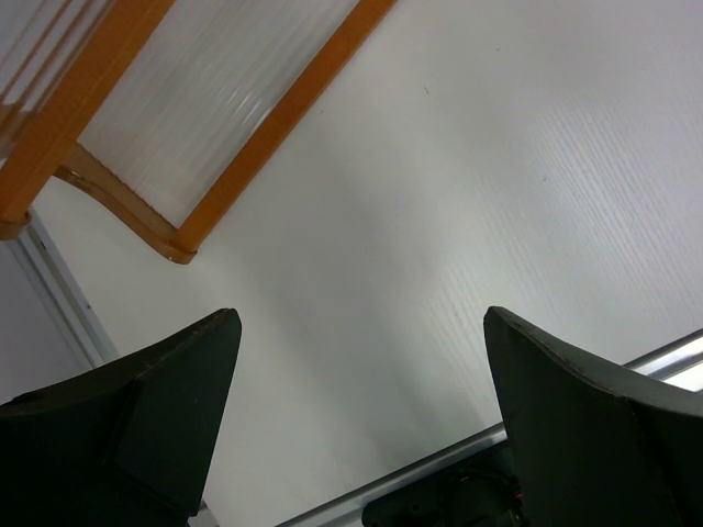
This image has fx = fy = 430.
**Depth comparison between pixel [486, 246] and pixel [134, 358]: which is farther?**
Pixel [486, 246] is the farther one.

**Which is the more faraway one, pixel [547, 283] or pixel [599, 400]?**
Probably pixel [547, 283].

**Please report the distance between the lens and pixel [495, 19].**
I'd estimate 33.0 cm.

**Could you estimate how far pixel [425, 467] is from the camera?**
It's roughly 37.4 cm from the lens.

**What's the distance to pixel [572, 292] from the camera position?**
I'd estimate 34.8 cm.

